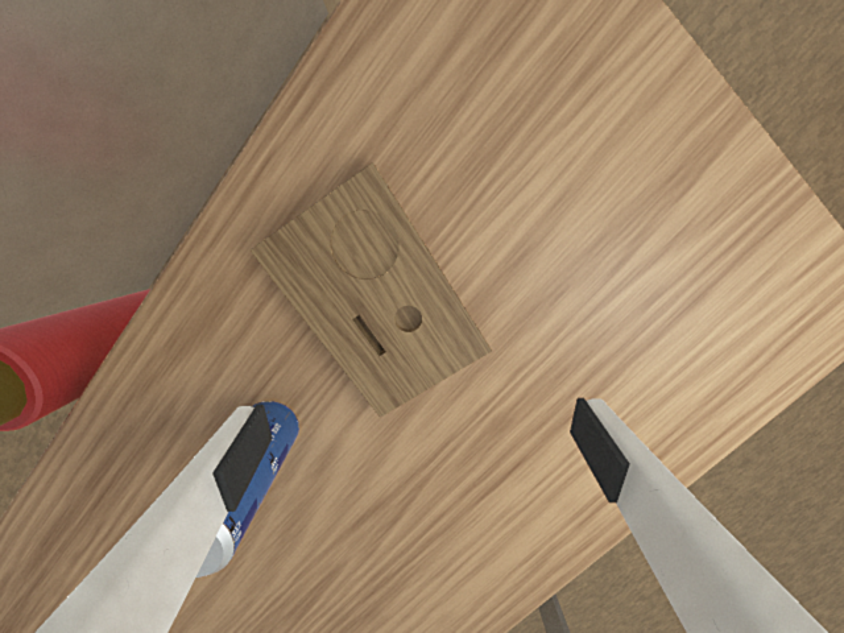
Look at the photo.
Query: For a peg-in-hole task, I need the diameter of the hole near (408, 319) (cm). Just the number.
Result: 2.4
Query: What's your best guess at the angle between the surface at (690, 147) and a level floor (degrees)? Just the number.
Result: 0
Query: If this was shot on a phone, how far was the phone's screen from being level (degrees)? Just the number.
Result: 16
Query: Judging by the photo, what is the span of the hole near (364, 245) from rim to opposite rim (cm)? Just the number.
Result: 5.5
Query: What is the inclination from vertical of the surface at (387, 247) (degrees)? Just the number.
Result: 90
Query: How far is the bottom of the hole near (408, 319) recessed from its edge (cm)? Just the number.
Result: 0.8
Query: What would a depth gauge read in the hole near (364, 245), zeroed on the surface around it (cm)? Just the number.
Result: 0.3
